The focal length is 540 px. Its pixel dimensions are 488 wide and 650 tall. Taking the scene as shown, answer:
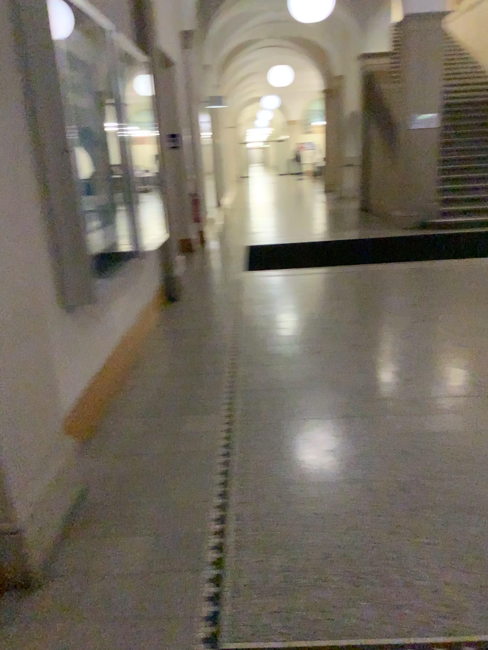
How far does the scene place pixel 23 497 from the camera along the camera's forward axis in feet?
6.43

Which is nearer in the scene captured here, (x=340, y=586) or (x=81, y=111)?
(x=340, y=586)

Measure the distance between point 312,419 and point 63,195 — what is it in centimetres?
174

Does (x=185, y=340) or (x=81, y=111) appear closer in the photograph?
(x=81, y=111)

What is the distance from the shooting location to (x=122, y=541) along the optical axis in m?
2.06

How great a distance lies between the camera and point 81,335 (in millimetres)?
3301

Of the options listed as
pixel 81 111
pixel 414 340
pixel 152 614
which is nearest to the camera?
pixel 152 614

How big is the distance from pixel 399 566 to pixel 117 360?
99.6 inches

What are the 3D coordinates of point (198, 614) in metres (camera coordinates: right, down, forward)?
(-0.14, 0.94, 1.72)

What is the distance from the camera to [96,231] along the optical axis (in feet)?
11.4

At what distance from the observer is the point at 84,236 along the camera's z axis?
306 centimetres

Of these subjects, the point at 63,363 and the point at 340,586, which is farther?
the point at 63,363

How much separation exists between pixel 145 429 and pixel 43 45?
198 centimetres

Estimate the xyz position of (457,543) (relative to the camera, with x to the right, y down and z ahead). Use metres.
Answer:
(0.79, 0.83, 1.98)

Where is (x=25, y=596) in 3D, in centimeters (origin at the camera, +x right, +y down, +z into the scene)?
(-73, 94, 182)

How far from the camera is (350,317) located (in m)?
4.62

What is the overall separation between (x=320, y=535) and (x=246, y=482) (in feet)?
1.53

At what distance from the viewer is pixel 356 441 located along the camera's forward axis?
2.67 meters

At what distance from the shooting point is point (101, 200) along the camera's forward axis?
3555mm

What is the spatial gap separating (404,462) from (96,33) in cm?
311

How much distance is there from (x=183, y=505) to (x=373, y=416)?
1.19 metres

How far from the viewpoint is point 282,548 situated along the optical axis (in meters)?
1.98

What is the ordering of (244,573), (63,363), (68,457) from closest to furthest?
(244,573)
(68,457)
(63,363)
